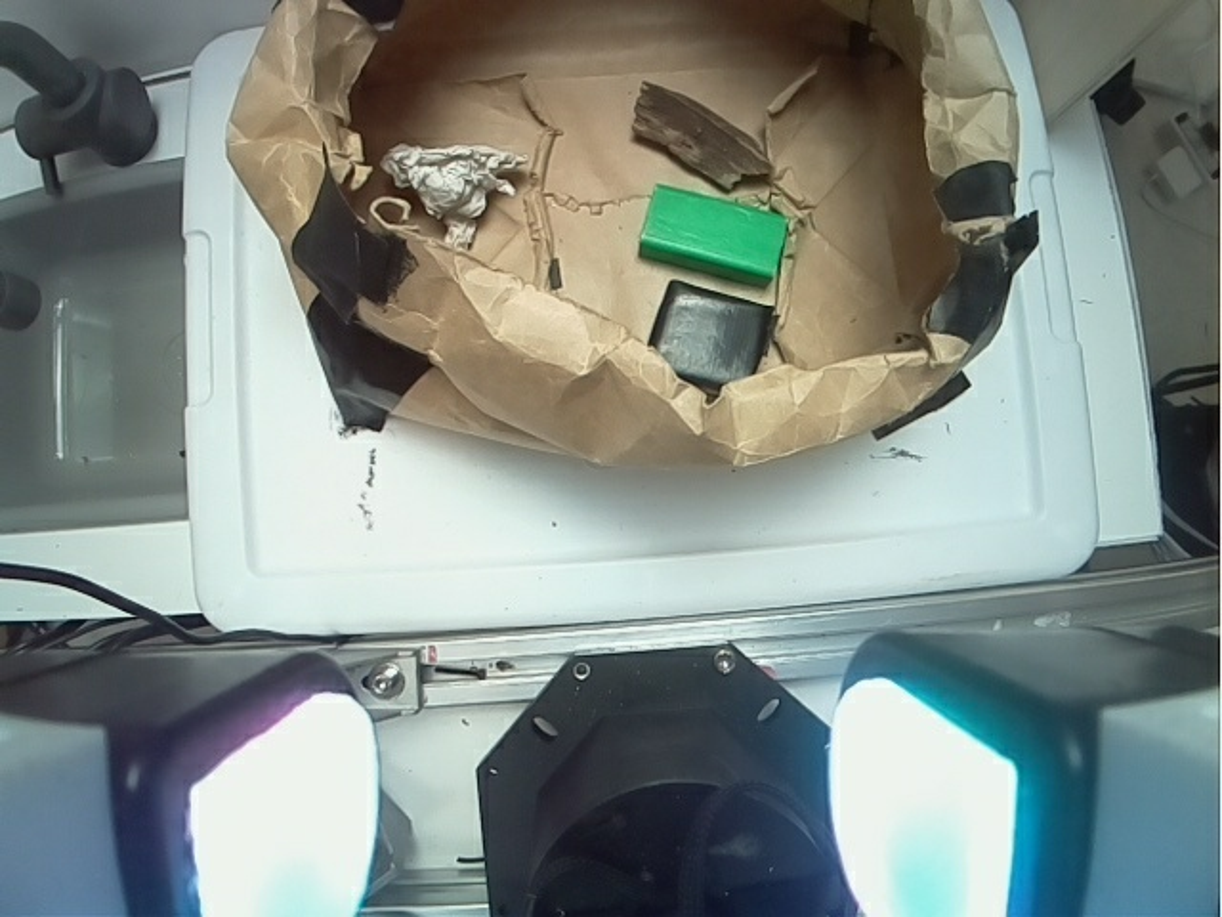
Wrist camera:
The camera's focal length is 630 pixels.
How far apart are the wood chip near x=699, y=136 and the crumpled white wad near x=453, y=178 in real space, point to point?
4.4 inches

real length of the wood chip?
2.7 inches

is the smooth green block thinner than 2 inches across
yes

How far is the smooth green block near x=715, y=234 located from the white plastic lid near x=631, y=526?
5.2 inches

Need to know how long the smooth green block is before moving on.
2.4 inches

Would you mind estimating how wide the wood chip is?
1.0 inches

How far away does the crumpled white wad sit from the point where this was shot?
10.4 inches

